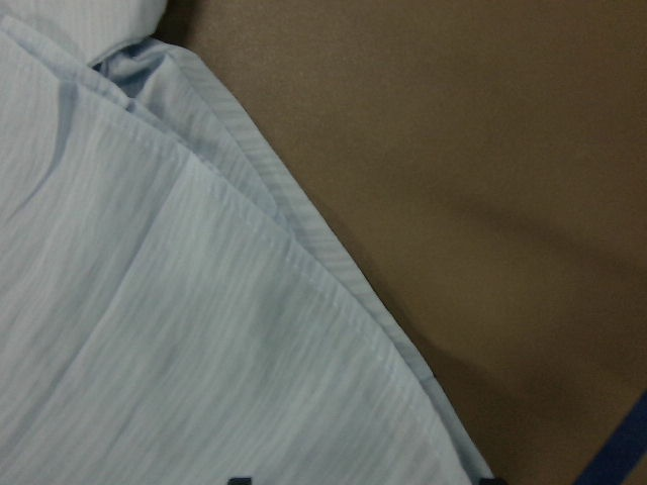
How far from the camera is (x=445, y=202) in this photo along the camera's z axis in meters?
0.155

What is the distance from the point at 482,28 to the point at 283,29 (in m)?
0.070

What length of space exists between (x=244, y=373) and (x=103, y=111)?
0.371 ft

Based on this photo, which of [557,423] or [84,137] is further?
[84,137]

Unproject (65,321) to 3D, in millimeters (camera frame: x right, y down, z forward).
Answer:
(-101, 31, 182)

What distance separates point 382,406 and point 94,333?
112 mm

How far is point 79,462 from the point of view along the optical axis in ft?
0.573

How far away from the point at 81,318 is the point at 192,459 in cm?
6.8

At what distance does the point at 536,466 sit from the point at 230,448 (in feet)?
0.326

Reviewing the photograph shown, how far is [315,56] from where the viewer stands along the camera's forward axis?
16.9 cm

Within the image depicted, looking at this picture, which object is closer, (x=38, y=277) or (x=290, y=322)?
(x=290, y=322)

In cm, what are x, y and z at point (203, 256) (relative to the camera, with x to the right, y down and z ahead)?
(-4.4, 0.6, 17.1)

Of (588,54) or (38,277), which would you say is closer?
(588,54)

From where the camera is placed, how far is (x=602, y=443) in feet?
0.456

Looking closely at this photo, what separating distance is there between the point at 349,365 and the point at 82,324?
10.5cm

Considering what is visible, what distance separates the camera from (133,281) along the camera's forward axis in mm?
177

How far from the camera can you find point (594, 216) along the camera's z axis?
5.67 inches

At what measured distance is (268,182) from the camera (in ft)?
0.558

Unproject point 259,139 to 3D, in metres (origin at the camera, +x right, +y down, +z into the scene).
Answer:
(-0.024, -0.037, 0.172)

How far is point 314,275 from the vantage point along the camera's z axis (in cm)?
16.1

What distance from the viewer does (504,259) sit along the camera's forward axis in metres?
0.149
